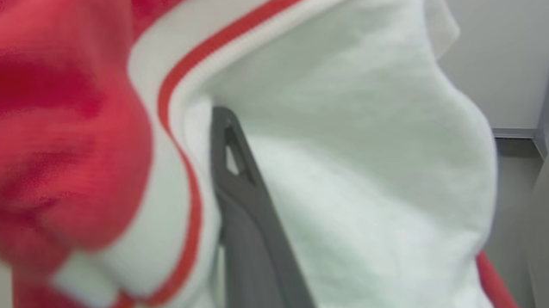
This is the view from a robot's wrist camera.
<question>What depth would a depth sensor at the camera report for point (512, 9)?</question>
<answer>about 63.9cm</answer>
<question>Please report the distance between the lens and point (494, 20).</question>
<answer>about 65.5cm</answer>
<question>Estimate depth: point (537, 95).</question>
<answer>about 73.0cm</answer>
